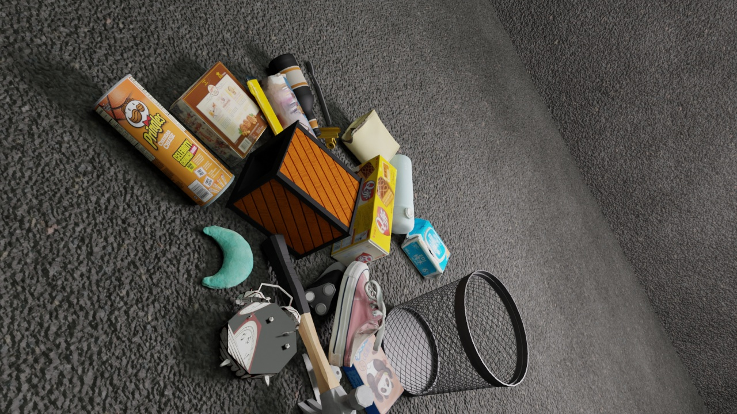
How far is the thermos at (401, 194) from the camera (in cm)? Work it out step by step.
Opposite edges: (401, 154), (403, 234)
True size parallel to the image plane ~ 19.2 cm
Size in the image = sqrt((403 - 401)**2 + (234 - 154)**2) = 80 px
Focal length ~ 530 px
Distance from the camera = focal length * true size / size in the image = 530 * 19.2 / 80 = 127.2 cm
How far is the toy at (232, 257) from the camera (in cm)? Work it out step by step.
Opposite edges: (222, 227), (222, 288)
True size parallel to the image plane ~ 10.0 cm
Size in the image = 288 - 227 = 61 px
Distance from the camera = focal length * true size / size in the image = 530 * 10.0 / 61 = 86.9 cm
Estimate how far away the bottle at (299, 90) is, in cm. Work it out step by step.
Opposite edges: (268, 64), (321, 133)
True size parallel to the image plane ~ 18.4 cm
Size in the image = sqrt((321 - 268)**2 + (133 - 64)**2) = 87 px
Distance from the camera = focal length * true size / size in the image = 530 * 18.4 / 87 = 112.1 cm
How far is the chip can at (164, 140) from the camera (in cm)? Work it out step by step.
Opposite edges: (109, 89), (219, 196)
True size parallel to the image plane ~ 23.8 cm
Size in the image = sqrt((219 - 109)**2 + (196 - 89)**2) = 153 px
Distance from the camera = focal length * true size / size in the image = 530 * 23.8 / 153 = 82.4 cm
